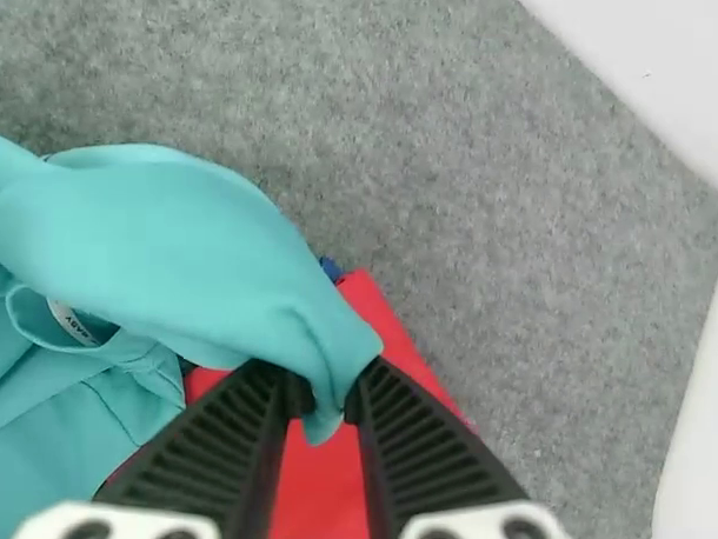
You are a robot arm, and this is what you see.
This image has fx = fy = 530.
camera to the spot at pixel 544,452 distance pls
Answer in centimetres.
The depth is 40.1 centimeters.

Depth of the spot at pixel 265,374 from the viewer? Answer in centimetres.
Approximately 11.6 centimeters.

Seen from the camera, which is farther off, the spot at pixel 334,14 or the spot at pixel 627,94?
The spot at pixel 627,94, it's more distant.

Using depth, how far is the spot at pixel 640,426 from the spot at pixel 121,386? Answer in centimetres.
Roughly 41.2 centimeters.

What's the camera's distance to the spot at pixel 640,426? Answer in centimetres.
Roughly 45.5 centimeters from the viewpoint.

